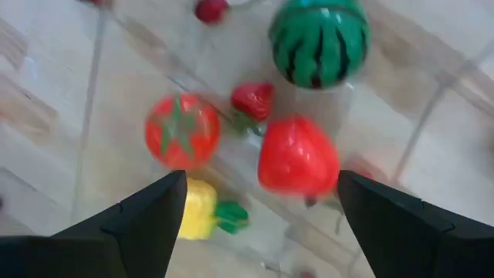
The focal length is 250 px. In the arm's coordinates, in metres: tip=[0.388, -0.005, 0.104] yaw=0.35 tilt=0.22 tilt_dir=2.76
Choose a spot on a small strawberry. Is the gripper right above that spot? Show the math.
Small strawberry: pixel (252, 99)
Where the gripper would land: (276, 149)
Offset right in the picture ≈ -0.019 m
Offset up in the picture ≈ 0.028 m
Picture right, in the arm's axes = (cos(yaw), sin(yaw)) = (cos(0.35), sin(0.35)) = (0.939, 0.343)
Picture up, in the arm's axes = (-sin(yaw), cos(yaw)) = (-0.343, 0.939)
Move = offset right * picture right + offset up * picture up = -0.019 * (0.939, 0.343) + 0.028 * (-0.343, 0.939) = (-0.027, 0.020) m
Goal = tip + move = (0.388, -0.005) + (-0.027, 0.020) = (0.361, 0.015) m
Distance to move = sqrt((-0.027)^2 + 0.020^2) = 0.034 m
Lined up (within 0.02 m)? 0.034 >= 0.02, so no
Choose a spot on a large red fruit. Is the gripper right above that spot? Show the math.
Large red fruit: pixel (297, 157)
Where the gripper would land: (276, 149)
Offset right in the picture ≈ 0.013 m
Offset up in the picture ≈ -0.005 m
Picture right, in the arm's axes = (cos(yaw), sin(yaw)) = (cos(0.35), sin(0.35)) = (0.939, 0.343)
Picture up, in the arm's axes = (-sin(yaw), cos(yaw)) = (-0.343, 0.939)
Move = offset right * picture right + offset up * picture up = 0.013 * (0.939, 0.343) + (-0.005) * (-0.343, 0.939) = (0.014, 0.000) m
Goal = tip + move = (0.388, -0.005) + (0.014, 0.000) = (0.402, -0.005) m
Distance to move = sqrt(0.014^2 + 0.000^2) = 0.014 m
Lined up (within 0.02 m)? 0.014 < 0.02, so yes
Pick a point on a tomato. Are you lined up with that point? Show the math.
Tomato: pixel (183, 130)
Where the gripper would land: (276, 149)
Offset right in the picture ≈ -0.063 m
Offset up in the picture ≈ 0.009 m
Picture right, in the arm's axes = (cos(yaw), sin(yaw)) = (cos(0.35), sin(0.35)) = (0.939, 0.343)
Picture up, in the arm's axes = (-sin(yaw), cos(yaw)) = (-0.343, 0.939)
Move = offset right * picture right + offset up * picture up = -0.063 * (0.939, 0.343) + 0.009 * (-0.343, 0.939) = (-0.062, -0.013) m
Goal = tip + move = (0.388, -0.005) + (-0.062, -0.013) = (0.326, -0.018) m
Distance to move = sqrt((-0.062)^2 + (-0.013)^2) = 0.063 m
Lined up (within 0.02 m)? 0.063 >= 0.02, so no
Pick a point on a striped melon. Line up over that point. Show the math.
Striped melon: pixel (318, 42)
Where the gripper would land: (276, 149)
Offset right in the picture ≈ 0.022 m
Offset up in the picture ≈ 0.063 m
Picture right, in the arm's axes = (cos(yaw), sin(yaw)) = (cos(0.35), sin(0.35)) = (0.939, 0.343)
Picture up, in the arm's axes = (-sin(yaw), cos(yaw)) = (-0.343, 0.939)
Move = offset right * picture right + offset up * picture up = 0.022 * (0.939, 0.343) + 0.063 * (-0.343, 0.939) = (-0.001, 0.067) m
Goal = tip + move = (0.388, -0.005) + (-0.001, 0.067) = (0.387, 0.062) m
Distance to move = sqrt((-0.001)^2 + 0.067^2) = 0.067 m
Lined up to begin with (within 0.02 m)? 0.067 >= 0.02, so no
